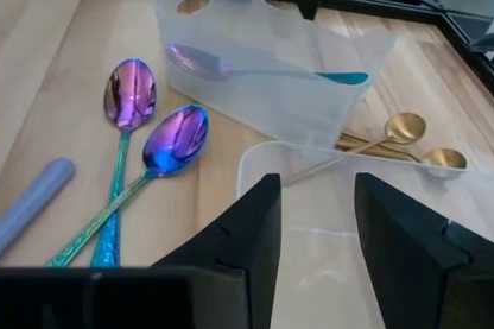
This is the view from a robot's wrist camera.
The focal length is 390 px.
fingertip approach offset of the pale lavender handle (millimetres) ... 145
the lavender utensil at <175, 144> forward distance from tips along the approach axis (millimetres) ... 176
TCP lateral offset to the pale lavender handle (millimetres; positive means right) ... -175
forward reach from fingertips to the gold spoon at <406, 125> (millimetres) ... 271
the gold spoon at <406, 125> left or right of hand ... right
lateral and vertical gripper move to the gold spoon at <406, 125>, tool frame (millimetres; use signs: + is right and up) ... [111, -86]
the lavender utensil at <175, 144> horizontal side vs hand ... left
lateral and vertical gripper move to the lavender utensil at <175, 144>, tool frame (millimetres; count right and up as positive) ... [-97, -65]
